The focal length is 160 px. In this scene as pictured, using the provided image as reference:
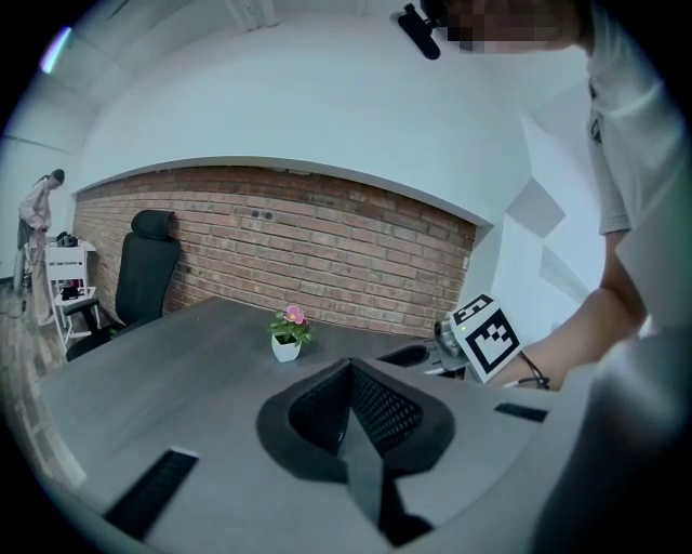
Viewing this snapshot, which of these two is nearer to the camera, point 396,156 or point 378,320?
point 396,156

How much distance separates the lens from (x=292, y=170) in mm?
663

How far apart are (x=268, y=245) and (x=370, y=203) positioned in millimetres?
517

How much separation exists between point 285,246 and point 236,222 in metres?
0.298

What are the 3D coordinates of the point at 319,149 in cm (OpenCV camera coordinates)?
(-10.7, -50.6, 54.5)

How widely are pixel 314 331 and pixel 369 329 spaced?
288mm

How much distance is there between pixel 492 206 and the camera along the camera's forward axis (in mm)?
609

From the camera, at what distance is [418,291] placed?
787mm

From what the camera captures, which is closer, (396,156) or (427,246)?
(396,156)

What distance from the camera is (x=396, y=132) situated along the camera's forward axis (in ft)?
1.784

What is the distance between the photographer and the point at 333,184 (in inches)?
27.45

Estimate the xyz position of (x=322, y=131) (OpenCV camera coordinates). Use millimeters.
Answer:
(-98, -599, 534)

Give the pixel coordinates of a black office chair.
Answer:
(147, 271)

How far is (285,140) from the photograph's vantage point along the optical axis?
53.2 centimetres

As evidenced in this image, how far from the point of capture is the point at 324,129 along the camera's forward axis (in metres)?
0.532

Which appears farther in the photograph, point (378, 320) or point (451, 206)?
point (378, 320)

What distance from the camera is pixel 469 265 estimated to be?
30.43 inches

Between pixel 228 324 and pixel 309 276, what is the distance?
1.317 feet
